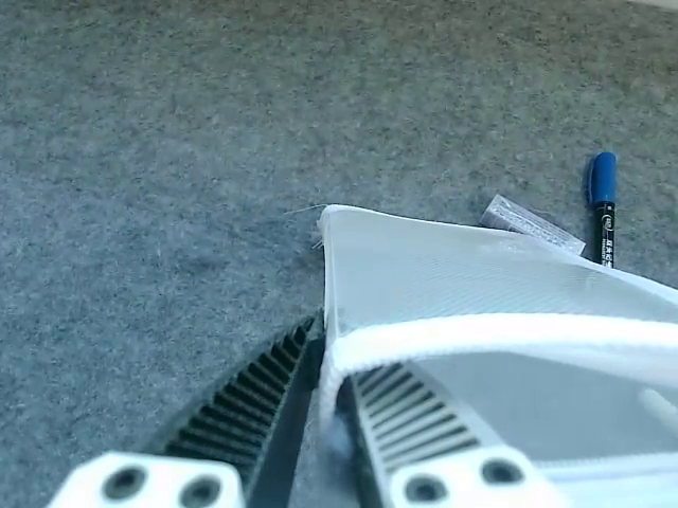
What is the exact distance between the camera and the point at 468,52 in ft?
1.24

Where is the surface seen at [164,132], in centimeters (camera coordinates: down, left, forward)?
(-8.5, 12.3, 34.0)

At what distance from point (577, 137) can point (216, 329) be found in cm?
27.8

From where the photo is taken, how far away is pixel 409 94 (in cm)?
35.7

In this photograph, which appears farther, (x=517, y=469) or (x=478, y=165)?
(x=478, y=165)

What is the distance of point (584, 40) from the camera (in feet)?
1.26

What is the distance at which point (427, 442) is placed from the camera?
0.09m

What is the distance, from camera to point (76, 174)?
325 millimetres

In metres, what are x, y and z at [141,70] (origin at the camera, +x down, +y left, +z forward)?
(-0.140, 0.151, 0.369)

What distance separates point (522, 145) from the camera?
0.34m

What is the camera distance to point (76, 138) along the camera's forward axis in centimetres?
33.9

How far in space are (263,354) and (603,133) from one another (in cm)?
32.4

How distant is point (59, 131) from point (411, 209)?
0.25 meters

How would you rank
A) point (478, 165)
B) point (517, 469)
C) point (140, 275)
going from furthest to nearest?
1. point (478, 165)
2. point (140, 275)
3. point (517, 469)

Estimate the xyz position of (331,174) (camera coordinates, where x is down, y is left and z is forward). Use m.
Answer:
(-0.053, 0.005, 0.325)

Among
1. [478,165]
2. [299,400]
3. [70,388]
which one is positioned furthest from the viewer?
[478,165]

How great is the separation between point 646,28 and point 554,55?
9.1cm

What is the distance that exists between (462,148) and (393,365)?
0.26 meters

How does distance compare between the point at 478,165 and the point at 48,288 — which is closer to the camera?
the point at 48,288

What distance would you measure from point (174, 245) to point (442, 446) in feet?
0.82

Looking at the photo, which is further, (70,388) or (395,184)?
(395,184)

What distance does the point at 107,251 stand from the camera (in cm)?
29.8

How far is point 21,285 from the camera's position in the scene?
288 mm
